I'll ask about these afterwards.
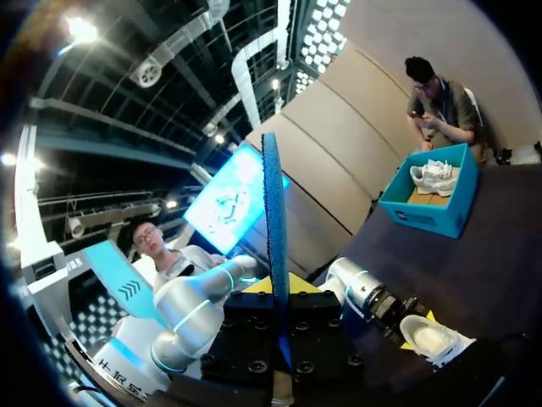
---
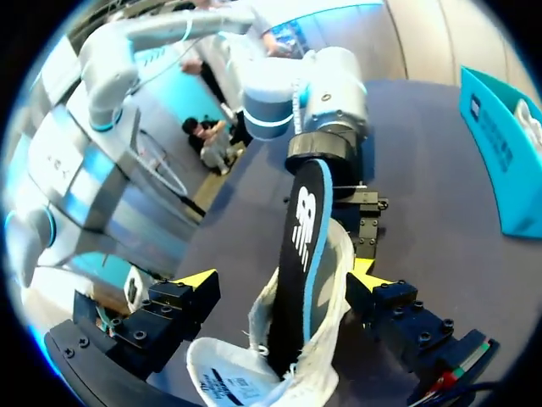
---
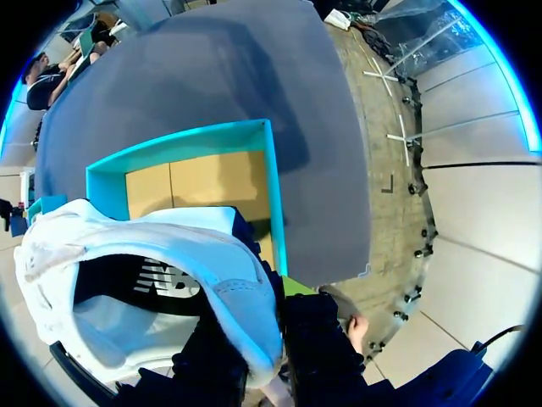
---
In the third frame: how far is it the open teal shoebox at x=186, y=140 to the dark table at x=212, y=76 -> A straight line from the open teal shoebox at x=186, y=140 to the dark table at x=212, y=76 would be 0.24 meters long.
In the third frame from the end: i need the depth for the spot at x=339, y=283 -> Relative to the camera, the spot at x=339, y=283 sits at a depth of 0.49 meters.
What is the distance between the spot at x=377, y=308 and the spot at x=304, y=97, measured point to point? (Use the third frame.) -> Measured in 3D, the distance from the spot at x=377, y=308 to the spot at x=304, y=97 is 1.87 meters.
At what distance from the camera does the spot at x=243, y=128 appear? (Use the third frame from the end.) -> The spot at x=243, y=128 is at a depth of 6.36 meters.
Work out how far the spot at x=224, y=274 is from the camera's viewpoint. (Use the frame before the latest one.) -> Measured from the camera, the spot at x=224, y=274 is 0.31 meters away.
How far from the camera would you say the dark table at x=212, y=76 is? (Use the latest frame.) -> Relative to the camera, the dark table at x=212, y=76 sits at a depth of 0.34 meters.
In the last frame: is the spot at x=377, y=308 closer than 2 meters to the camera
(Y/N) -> Y
